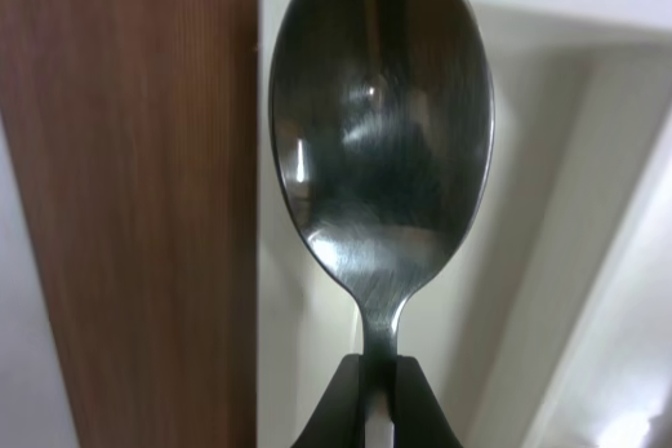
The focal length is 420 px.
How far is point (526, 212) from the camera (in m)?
0.17
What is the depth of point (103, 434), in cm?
34.4
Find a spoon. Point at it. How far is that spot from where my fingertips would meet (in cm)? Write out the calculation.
Where the fingertips would meet: pixel (374, 375), depth ≈ 9.5 cm
Spoon: pixel (383, 98), depth ≈ 8.4 cm
Ahead = object depth − fingertip depth = 8.4 − 9.5 = -1.1 cm
Right of the fingertips ≈ 0.2 cm
Down from the fingertips ≈ -5.9 cm
Distance = √(ahead² + right² + down²) = √((-1.1)² + 0.2² + (-5.9)²) = 6.0 cm
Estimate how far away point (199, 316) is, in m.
0.26
